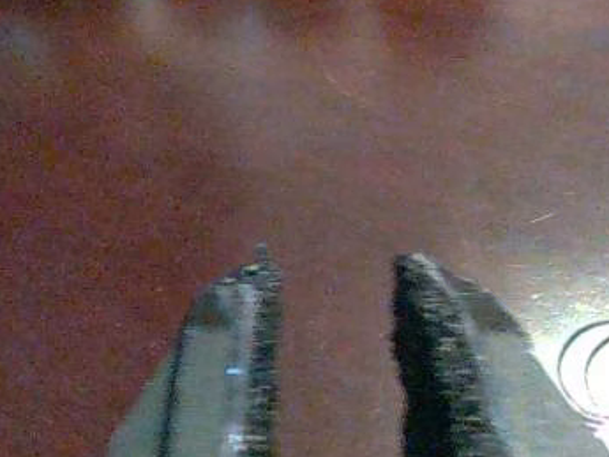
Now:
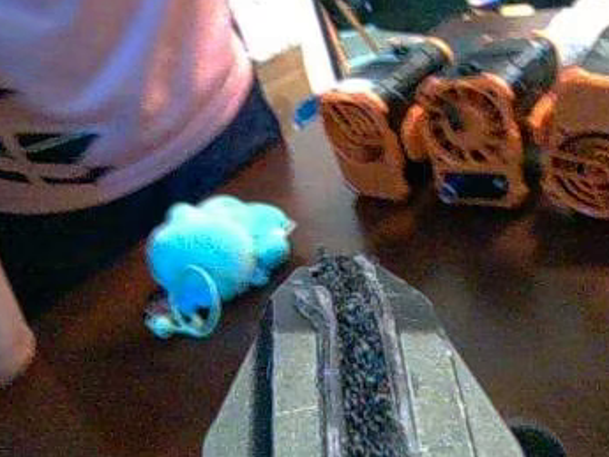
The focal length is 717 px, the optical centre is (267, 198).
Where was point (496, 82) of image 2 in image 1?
out of view
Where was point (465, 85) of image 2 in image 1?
out of view
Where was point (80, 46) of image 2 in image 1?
out of view
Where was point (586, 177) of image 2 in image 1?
out of view
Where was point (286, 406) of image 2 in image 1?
on the gripper
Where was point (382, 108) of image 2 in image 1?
out of view
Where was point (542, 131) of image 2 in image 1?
out of view
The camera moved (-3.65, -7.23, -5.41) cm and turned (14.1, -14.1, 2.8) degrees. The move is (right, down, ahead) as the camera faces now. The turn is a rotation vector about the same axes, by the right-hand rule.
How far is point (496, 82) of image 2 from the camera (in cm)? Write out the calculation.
Same point in image 1: out of view, so can't triangulate
Estimated depth ≈ 40.3 cm
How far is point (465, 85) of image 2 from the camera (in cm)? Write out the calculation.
Same point in image 1: out of view, so can't triangulate
Estimated depth ≈ 41.2 cm
